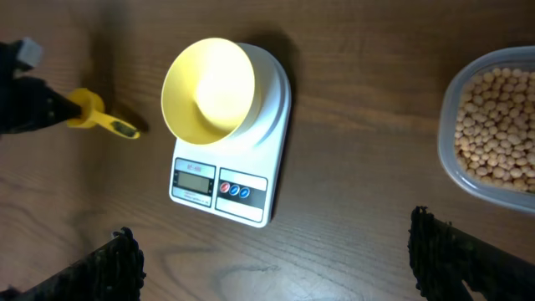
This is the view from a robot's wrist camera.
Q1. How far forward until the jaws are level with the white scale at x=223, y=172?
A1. 0.228 metres

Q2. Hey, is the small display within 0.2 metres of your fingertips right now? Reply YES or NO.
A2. NO

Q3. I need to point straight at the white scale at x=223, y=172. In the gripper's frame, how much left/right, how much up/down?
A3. left by 0.054 metres, then down by 0.099 metres

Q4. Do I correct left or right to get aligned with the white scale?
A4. left

